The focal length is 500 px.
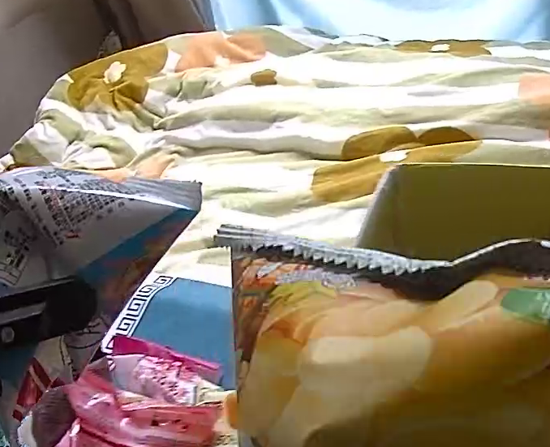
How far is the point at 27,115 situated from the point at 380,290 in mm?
1490

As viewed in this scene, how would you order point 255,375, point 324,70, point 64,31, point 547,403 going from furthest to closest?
point 64,31
point 324,70
point 255,375
point 547,403

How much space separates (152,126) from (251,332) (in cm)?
118.4

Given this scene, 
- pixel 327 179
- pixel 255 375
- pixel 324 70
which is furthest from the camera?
pixel 324 70

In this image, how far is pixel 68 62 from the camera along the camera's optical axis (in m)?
1.457

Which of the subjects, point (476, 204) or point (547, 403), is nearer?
point (547, 403)

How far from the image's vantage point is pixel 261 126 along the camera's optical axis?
1009 millimetres

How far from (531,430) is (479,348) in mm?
16

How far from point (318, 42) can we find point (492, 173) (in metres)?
1.090

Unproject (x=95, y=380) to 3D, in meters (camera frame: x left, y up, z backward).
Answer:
(0.119, -0.092, -0.291)

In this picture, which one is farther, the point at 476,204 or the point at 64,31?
the point at 64,31

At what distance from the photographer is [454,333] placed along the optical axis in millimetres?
69

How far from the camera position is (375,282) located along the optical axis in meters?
0.096

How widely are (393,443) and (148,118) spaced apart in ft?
4.056

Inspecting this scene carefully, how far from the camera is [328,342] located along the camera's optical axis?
81 millimetres

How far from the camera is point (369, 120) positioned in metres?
0.915

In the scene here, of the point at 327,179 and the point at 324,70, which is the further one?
the point at 324,70

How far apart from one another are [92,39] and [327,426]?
1.736 meters

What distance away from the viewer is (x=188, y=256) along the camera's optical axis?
813 mm

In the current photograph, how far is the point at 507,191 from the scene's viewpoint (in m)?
0.310

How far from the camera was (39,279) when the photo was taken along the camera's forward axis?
176 mm

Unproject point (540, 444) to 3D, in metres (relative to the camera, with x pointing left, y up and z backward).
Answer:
(-0.040, -0.034, -0.062)

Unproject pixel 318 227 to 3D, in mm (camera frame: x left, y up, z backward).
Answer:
(-65, -6, -745)
